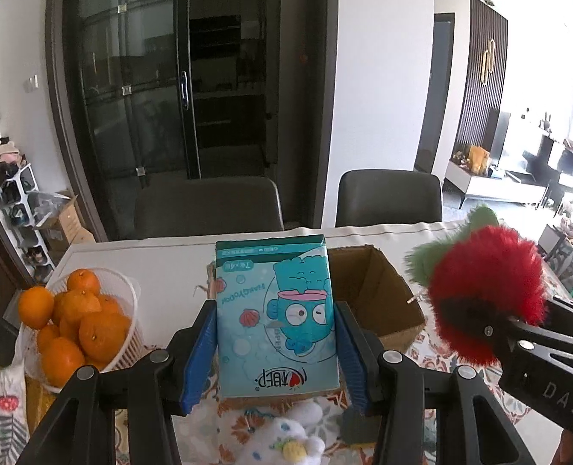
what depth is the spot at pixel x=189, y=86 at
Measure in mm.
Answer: 1151 millimeters
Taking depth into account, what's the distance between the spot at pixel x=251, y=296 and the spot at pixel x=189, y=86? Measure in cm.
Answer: 139.6 centimeters
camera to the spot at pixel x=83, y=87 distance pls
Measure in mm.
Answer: 982 millimeters
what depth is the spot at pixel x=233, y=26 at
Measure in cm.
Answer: 233.5 centimeters
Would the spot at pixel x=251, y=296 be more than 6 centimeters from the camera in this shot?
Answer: Yes
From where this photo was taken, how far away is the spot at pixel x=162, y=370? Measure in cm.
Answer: 6.5 centimeters
